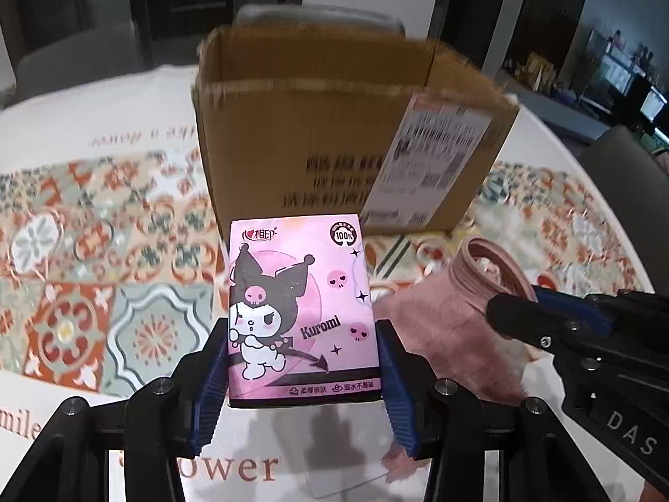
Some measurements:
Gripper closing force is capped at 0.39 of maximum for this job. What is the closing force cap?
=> 0.39 of maximum
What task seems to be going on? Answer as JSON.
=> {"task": "moving the pink Kuromi pack, possibly into or out of the cardboard box"}
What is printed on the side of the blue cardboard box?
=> The cardboard box is brown, not blue, and has dark Chinese characters printed on it.
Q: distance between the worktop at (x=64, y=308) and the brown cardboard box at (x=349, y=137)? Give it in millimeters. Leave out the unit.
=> 279
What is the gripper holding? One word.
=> Packet
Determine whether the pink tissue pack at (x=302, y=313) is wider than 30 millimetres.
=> Yes
